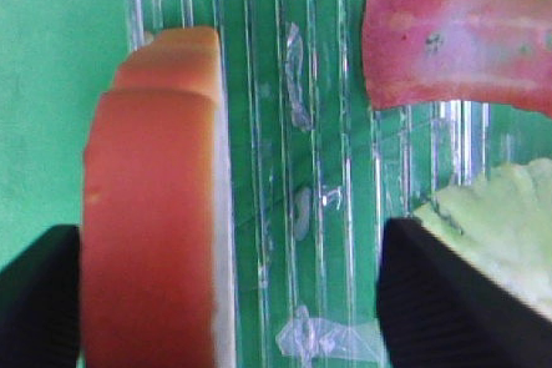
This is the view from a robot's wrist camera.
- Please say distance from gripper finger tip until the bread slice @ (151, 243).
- Estimated at 1.4 inches.
